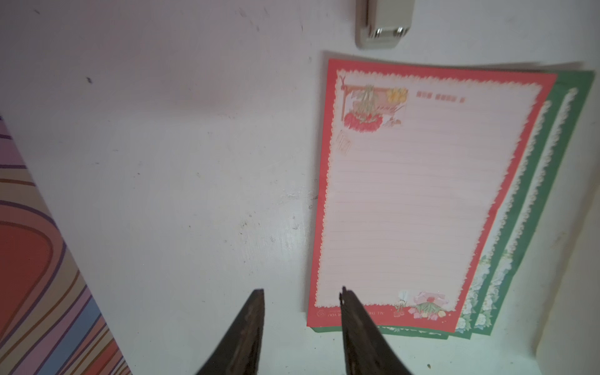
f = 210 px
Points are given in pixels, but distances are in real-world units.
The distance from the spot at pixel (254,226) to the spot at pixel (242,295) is eight centimetres.
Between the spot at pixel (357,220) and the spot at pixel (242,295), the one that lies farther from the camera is the spot at pixel (242,295).
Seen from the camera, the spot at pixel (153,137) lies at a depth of nineteen centimetres.
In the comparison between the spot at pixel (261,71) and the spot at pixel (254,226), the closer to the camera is the spot at pixel (261,71).
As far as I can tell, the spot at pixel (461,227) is twenty centimetres from the camera.
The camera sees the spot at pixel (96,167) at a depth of twenty centimetres.
